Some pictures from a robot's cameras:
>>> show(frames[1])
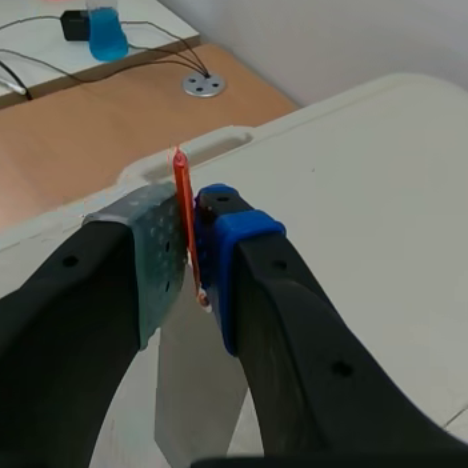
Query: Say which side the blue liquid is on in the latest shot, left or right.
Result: left
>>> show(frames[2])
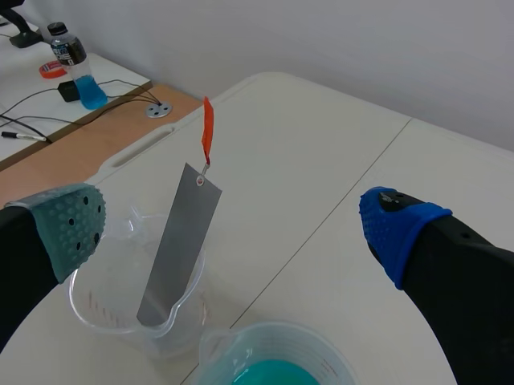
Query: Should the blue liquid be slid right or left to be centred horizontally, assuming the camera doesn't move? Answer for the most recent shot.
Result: right
